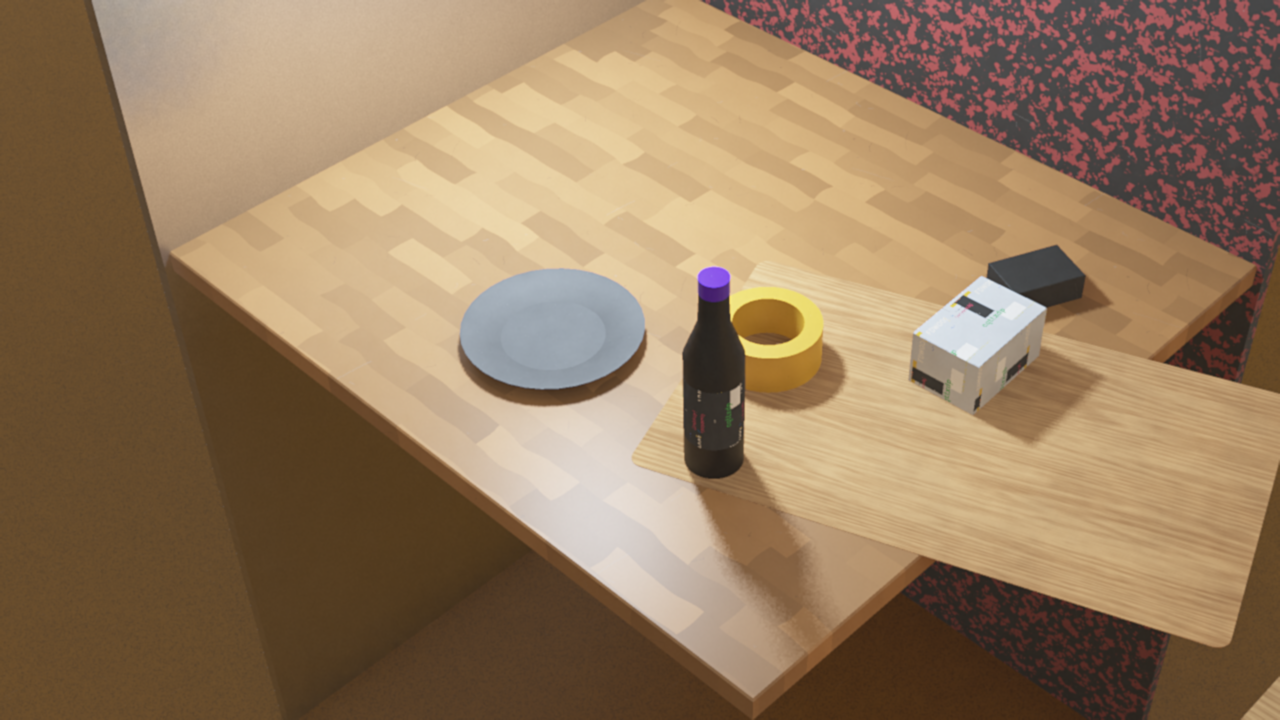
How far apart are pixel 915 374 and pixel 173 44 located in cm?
87.0

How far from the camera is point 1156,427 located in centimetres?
171.4

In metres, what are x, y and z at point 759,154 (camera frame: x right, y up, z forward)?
(0.146, 0.252, 2.089)

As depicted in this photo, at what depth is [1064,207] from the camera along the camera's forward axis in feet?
6.53

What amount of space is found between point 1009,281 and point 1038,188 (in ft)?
0.75

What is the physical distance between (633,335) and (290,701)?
103.4 centimetres

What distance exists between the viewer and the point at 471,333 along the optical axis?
1831 mm

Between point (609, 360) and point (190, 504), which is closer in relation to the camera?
point (609, 360)

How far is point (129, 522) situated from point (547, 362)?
1354 mm

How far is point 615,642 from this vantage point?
105.04 inches

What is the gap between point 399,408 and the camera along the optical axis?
1.77 m

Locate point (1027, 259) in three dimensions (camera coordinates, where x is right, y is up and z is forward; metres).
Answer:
(0.424, 0.110, 1.868)

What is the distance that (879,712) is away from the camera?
2.55 m

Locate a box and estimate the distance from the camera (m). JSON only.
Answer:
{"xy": [1040, 276], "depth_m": 1.846}

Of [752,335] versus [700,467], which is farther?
[752,335]

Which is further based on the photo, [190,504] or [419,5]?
[190,504]

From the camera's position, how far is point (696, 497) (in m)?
1.66

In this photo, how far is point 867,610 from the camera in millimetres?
1565
